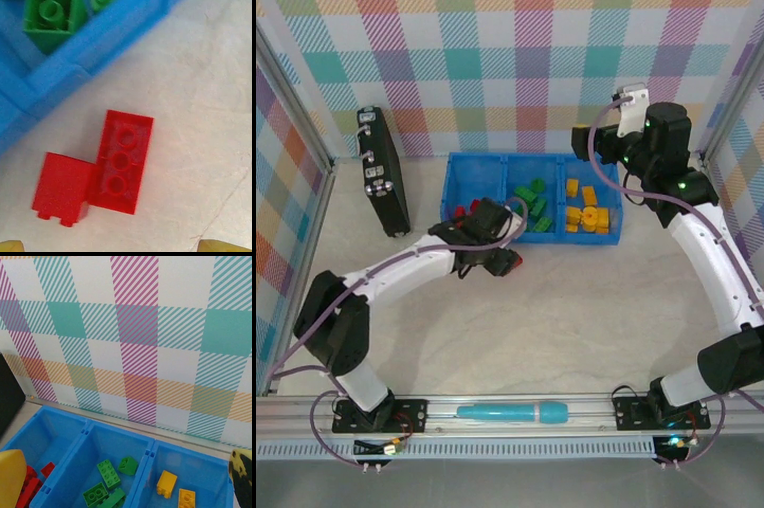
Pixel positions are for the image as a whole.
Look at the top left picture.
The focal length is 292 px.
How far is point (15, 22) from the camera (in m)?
0.231
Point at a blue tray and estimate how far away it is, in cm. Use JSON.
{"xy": [90, 50], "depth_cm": 16.7}
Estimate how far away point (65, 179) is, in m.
0.183
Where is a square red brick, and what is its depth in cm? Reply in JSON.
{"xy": [63, 188], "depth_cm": 18.3}
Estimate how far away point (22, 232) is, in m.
0.217
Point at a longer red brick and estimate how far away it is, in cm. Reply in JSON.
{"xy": [120, 161], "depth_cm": 18.9}
